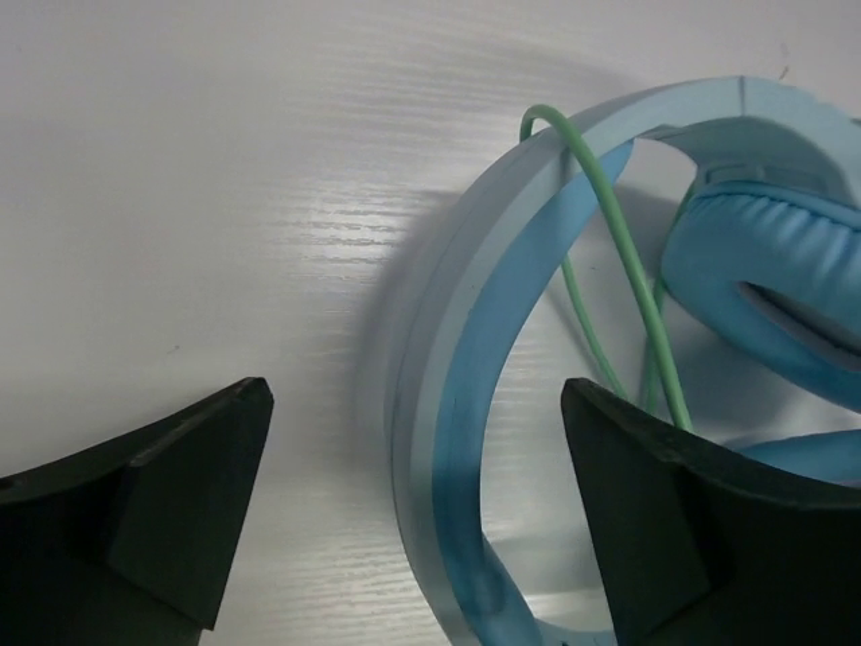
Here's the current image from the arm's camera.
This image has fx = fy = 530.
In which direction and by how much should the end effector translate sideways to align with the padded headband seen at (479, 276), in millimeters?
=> right by 15 mm
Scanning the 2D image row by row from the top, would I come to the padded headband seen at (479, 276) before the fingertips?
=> yes
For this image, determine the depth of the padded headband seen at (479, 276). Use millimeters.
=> 111 mm
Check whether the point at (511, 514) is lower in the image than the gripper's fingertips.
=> yes
